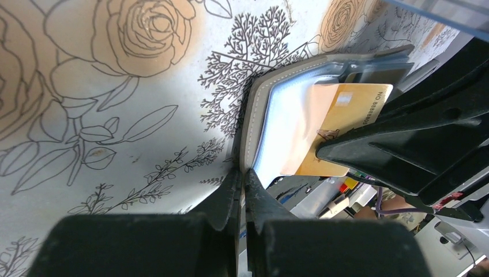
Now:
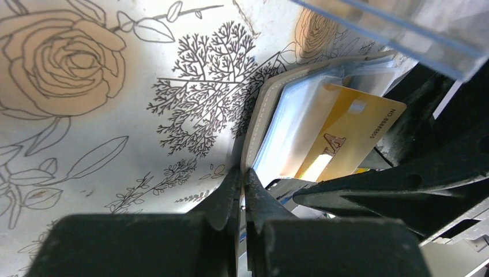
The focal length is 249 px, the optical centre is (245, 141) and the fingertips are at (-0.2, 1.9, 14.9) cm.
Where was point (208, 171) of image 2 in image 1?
[231, 155]
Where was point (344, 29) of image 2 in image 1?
[359, 28]
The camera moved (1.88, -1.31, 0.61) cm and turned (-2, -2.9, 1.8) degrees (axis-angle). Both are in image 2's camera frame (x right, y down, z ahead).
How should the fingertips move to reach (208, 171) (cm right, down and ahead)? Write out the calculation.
Same point in image 1: (231, 155)
Lens distortion: small
Without the rotation = (231, 155) rotated by (2, 2.9, -1.8) degrees = (244, 147)
Disparity in x = 244 - 208 = 36 px
Pixels from centre = 244 - 245 = -1 px
Depth = (focal length * move right - pixels from centre * move ahead) / disparity = (249 * 1.88 - (-1) * 0.61) / 36 = (468.12 - (-0.61)) / 36 = 468.73 / 36 = 13.0 cm
Right of the camera = (x - centre x) * depth / focal length = (208 - 245) * 13.0 / 249 = -1.9 cm
Down from the camera = (y - centre y) * depth / focal length = (171 - 141) * 13.0 / 249 = 1.6 cm
Offset = (right, down, depth) - fingertips = (-1.9, 1.6, 13.0) - (-0.2, 1.9, 14.9) = (-1.7, -0.3, -1.9) cm
Would the fingertips close on that exact spot? maybe
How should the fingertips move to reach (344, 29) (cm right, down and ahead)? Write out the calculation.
Same point in image 1: (359, 28)
Lens distortion: small
Without the rotation = (359, 28) rotated by (2, 2.9, -1.8) degrees = (373, 10)
Disparity in x = 373 - 344 = 29 px
Pixels from centre = 373 - 245 = 128 px
Depth = (focal length * move right - pixels from centre * move ahead) / disparity = (249 * 1.88 - 128 * 0.61) / 29 = (468.12 - 78.08) / 29 = 390.04 / 29 = 13.4 cm
Right of the camera = (x - centre x) * depth / focal length = (344 - 245) * 13.4 / 249 = 5.3 cm
Down from the camera = (y - centre y) * depth / focal length = (29 - 141) * 13.4 / 249 = -6.0 cm
Offset = (right, down, depth) - fingertips = (5.3, -6.0, 13.4) - (-0.2, 1.9, 14.9) = (5.5, -7.9, -1.5) cm
Would the fingertips close on that exact spot? no
